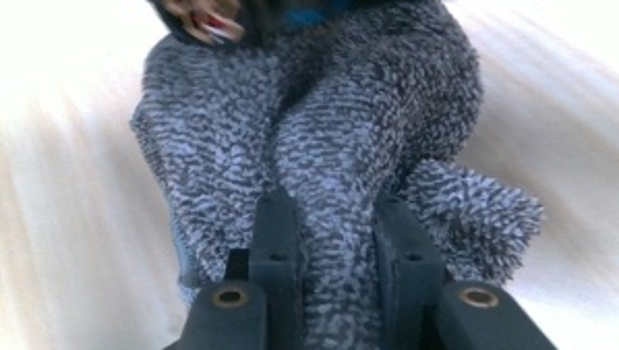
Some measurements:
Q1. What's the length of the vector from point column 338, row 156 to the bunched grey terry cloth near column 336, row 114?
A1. Straight line: 10 mm.

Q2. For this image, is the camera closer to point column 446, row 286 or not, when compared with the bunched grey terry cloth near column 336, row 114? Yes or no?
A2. yes

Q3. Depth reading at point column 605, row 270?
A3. Maybe 121 mm.

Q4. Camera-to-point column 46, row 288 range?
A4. About 164 mm.

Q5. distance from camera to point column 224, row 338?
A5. Looks like 58 mm.

